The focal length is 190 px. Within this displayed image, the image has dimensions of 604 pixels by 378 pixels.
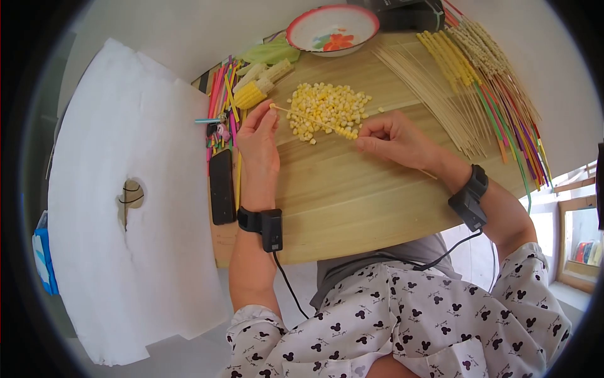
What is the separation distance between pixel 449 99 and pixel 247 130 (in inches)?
15.10

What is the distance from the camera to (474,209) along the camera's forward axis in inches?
7.48

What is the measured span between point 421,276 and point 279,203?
28.8cm

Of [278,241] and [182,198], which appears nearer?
[278,241]

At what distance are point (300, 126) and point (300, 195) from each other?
0.431 feet

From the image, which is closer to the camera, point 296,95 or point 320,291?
point 296,95

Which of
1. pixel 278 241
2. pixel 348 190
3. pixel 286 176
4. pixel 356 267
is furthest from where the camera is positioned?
pixel 356 267

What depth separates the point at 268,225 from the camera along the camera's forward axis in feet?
0.899

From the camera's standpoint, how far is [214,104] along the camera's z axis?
1.407 feet

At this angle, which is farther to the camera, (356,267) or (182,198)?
(356,267)

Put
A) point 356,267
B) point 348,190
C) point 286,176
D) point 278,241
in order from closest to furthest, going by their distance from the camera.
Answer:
point 278,241 → point 348,190 → point 286,176 → point 356,267

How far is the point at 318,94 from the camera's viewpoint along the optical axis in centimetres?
34.5

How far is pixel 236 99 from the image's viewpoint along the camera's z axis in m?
0.371

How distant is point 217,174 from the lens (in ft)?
1.305

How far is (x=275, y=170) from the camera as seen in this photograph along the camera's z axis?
0.310 metres

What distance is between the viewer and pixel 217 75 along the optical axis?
0.451 meters

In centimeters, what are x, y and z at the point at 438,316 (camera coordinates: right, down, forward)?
(16.1, 17.1, 17.4)

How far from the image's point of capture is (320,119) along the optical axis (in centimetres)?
34.1

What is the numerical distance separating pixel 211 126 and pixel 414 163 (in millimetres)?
439

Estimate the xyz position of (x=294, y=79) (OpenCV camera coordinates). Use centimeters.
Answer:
(-5.3, -24.2, 38.7)

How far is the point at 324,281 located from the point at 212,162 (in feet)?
1.352

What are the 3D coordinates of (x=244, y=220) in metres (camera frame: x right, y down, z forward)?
(-0.118, 0.055, 0.294)

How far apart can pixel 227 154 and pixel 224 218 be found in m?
0.139
